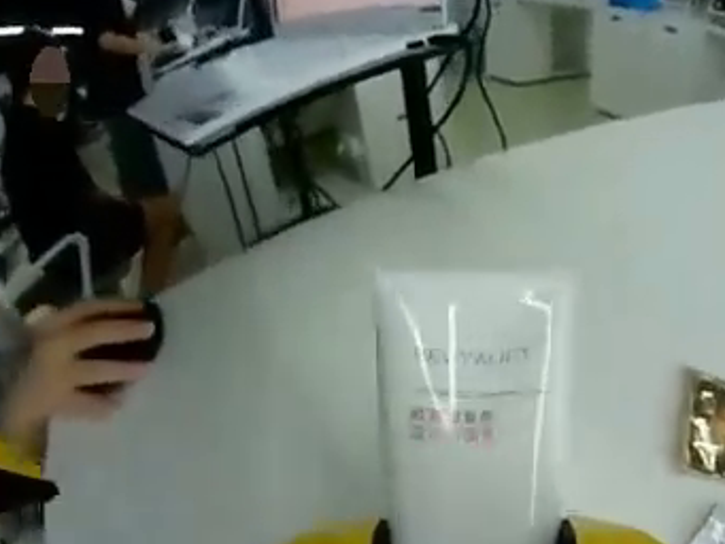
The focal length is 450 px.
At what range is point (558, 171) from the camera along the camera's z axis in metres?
0.395

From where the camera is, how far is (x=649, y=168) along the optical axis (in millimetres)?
373

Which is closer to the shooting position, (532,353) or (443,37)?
(532,353)

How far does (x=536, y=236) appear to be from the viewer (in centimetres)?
31.4

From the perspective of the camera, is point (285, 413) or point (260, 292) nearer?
point (285, 413)

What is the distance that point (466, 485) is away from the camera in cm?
9.7

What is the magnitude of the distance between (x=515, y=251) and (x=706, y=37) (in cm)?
224.7

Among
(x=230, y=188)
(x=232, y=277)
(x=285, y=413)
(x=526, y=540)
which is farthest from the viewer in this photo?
(x=230, y=188)

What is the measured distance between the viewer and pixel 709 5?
10.877ft

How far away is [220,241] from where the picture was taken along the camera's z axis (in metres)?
1.724

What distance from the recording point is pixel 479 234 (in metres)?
0.332

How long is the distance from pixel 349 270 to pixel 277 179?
1509 mm

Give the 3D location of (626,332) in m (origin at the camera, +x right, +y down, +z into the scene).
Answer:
(0.148, 0.033, 0.222)

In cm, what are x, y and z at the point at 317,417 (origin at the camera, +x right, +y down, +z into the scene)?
(-2.6, 7.6, 23.0)

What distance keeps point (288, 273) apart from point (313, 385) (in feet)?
0.396

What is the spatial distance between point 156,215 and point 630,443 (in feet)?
5.280

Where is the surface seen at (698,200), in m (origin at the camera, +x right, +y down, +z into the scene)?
(0.289, -0.074, 0.314)

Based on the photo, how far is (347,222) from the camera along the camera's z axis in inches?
15.45

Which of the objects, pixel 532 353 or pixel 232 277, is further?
pixel 232 277

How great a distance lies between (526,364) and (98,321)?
298 mm

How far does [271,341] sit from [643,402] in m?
0.224

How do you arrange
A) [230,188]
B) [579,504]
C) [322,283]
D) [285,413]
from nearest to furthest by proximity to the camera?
[579,504], [285,413], [322,283], [230,188]

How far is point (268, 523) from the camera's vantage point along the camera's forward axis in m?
0.185
